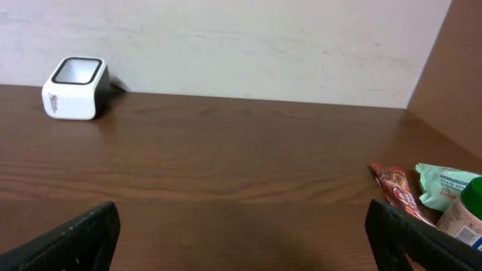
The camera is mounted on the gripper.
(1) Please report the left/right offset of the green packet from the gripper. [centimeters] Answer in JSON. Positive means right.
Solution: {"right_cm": 29.5}
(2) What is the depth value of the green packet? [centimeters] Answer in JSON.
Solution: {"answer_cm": 34.9}
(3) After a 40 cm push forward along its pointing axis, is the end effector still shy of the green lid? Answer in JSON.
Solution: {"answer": false}
